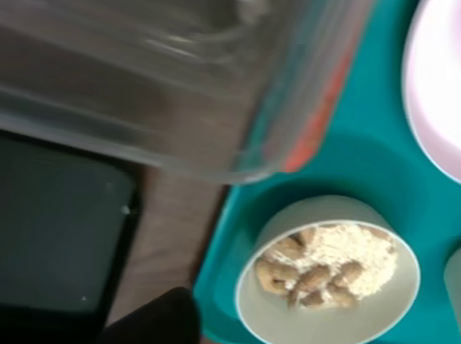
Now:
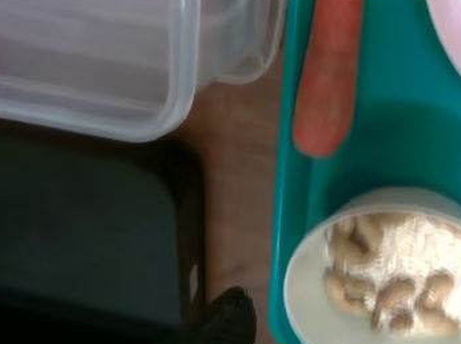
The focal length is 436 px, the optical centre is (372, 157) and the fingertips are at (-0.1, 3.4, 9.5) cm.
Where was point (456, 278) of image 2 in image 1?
[365, 264]
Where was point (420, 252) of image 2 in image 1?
[342, 246]
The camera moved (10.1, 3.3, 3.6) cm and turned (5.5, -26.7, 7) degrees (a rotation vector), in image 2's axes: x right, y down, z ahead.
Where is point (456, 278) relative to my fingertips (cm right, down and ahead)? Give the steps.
In image 1: (365, 264)
Lens distortion: small
Without the rotation = (365, 264) rotated by (-5.5, 26.7, -7) degrees = (605, 312)
Disparity in x = 605 - 456 = 149 px
Pixels from centre = 605 - 372 = 233 px
Depth = (focal length · move right - pixels from centre · move ahead) / disparity = (436 · 10.1 - 233 · 3.6) / 149 = (4403.6 - 838.8) / 149 = 3564.8 / 149 = 23.9 cm
Right of the camera = (x - centre x) · depth / focal length = (456 - 372) · 23.9 / 436 = 4.6 cm
Down from the camera = (y - centre y) · depth / focal length = (278 - 157) · 23.9 / 436 = 6.6 cm
Offset = (right, down, depth) - fingertips = (4.6, 6.6, 23.9) - (-0.1, 3.4, 9.5) = (4.7, 3.2, 14.4) cm
Between the fingers? no
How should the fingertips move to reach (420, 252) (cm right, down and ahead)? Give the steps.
In image 1: (342, 246)
Lens distortion: small
Without the rotation = (342, 246) rotated by (-5.5, 26.7, -7) degrees = (573, 291)
Disparity in x = 573 - 420 = 153 px
Pixels from centre = 573 - 372 = 201 px
Depth = (focal length · move right - pixels from centre · move ahead) / disparity = (436 · 10.1 - 201 · 3.6) / 153 = (4403.6 - 723.6) / 153 = 3680 / 153 = 24.1 cm
Right of the camera = (x - centre x) · depth / focal length = (420 - 372) · 24.1 / 436 = 2.7 cm
Down from the camera = (y - centre y) · depth / focal length = (252 - 157) · 24.1 / 436 = 5.3 cm
Offset = (right, down, depth) - fingertips = (2.7, 5.3, 24.1) - (-0.1, 3.4, 9.5) = (2.8, 1.9, 14.6) cm
Between the fingers? no
